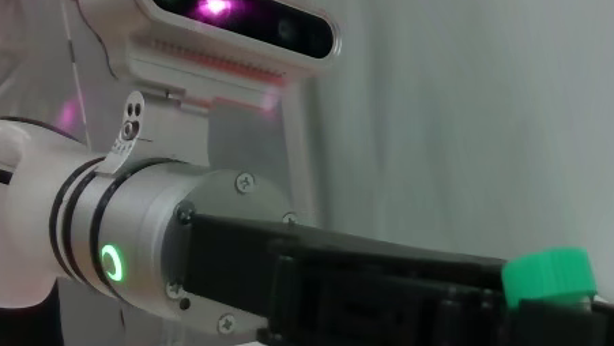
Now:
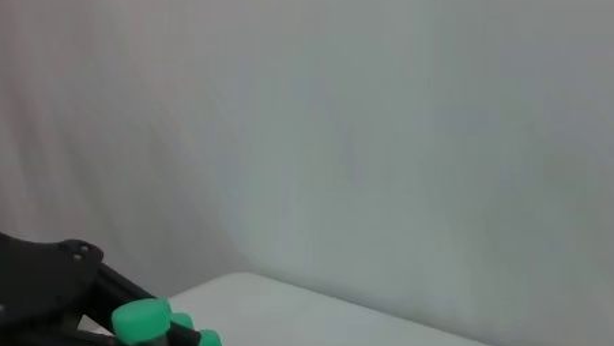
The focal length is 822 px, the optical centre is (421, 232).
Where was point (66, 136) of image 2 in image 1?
[430, 103]
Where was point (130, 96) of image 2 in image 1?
[511, 81]
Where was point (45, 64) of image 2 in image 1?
[431, 31]
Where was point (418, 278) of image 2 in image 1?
out of view
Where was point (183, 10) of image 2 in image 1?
[603, 9]
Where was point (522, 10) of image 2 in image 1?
out of view
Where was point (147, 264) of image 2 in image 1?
[474, 245]
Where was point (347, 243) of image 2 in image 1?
out of view
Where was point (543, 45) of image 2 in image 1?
out of view
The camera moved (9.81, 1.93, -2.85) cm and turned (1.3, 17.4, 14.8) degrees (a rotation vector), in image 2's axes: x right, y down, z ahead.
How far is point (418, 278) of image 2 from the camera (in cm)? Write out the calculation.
In image 1: out of view, so can't triangulate
Depth ~ 62.5 cm
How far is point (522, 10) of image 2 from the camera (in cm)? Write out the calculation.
In image 1: out of view, so can't triangulate
Depth ~ 47.2 cm
